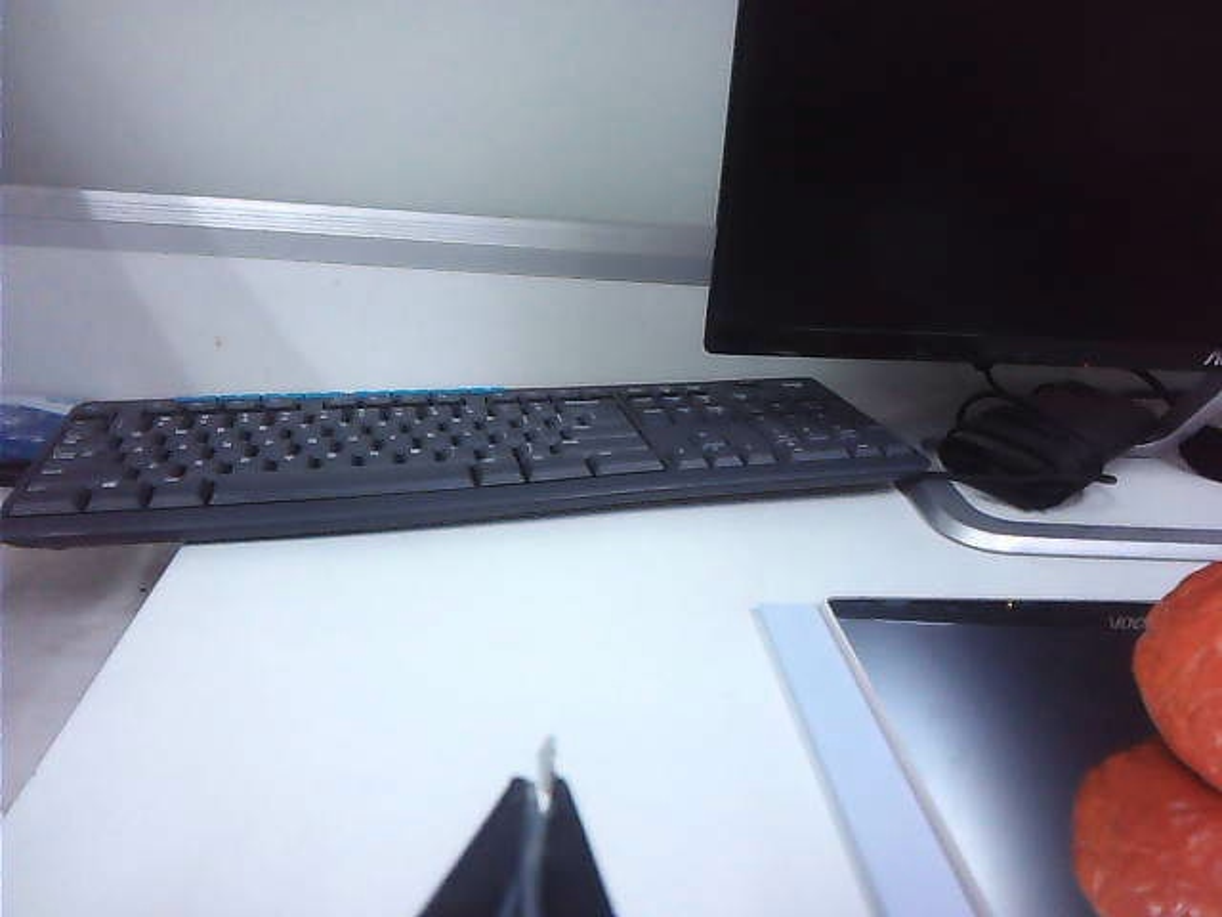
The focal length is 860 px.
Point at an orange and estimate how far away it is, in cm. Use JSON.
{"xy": [1184, 669], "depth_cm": 26.3}
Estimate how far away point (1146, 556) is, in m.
0.440
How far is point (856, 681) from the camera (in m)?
0.324
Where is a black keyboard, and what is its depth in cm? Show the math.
Position in the image: (459, 447)
Edges: (21, 476), (912, 446)
Size in pixels = √((912 − 21)² + (476 − 446)²) = 892 px
Actual size ≈ 43.9 cm
Depth = focal length × actual size / size in pixels = 860 × 43.9 / 892 = 42.3 cm
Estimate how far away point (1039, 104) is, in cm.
38.7
